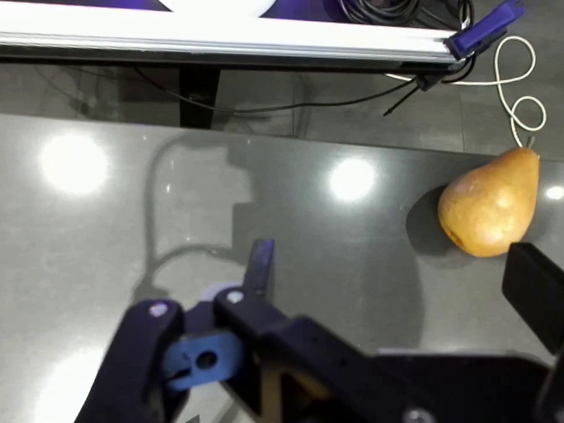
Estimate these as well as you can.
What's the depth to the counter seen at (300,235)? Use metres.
The camera is 0.327 metres from the counter seen at (300,235).

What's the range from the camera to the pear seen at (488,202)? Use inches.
Roughly 12.0 inches from the viewpoint.

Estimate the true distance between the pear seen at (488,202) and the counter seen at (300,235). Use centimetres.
Somewhere around 14.0 centimetres.

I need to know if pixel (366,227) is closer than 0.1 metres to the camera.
no

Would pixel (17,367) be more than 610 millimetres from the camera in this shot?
no

